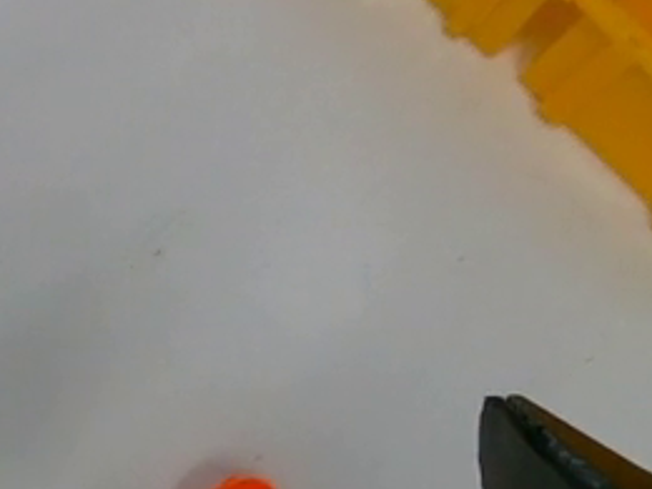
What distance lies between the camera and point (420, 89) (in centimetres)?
53.0

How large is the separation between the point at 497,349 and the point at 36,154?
238mm

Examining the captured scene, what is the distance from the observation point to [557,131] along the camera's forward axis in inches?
21.79

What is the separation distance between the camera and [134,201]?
445 millimetres

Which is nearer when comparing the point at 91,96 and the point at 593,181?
the point at 91,96

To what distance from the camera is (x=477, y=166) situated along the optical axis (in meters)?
0.52

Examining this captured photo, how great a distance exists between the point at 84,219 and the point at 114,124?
0.169ft

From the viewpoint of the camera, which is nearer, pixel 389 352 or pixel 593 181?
pixel 389 352

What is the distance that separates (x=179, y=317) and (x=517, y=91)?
0.24 meters

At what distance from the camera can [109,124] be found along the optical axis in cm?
45.5

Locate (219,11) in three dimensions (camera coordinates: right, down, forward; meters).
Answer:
(-0.055, -0.118, 0.502)

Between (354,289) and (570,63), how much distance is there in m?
0.17

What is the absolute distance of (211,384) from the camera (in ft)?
1.40

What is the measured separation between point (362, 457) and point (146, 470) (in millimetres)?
98

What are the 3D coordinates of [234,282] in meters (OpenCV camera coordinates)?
(-0.043, 0.017, 0.448)

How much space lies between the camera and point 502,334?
1.610ft

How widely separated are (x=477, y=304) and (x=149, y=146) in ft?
0.58

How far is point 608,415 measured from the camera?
19.53 inches

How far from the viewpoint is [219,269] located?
44.8cm

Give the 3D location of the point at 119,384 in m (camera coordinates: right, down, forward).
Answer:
(-0.088, 0.060, 0.410)

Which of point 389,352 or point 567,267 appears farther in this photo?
point 567,267
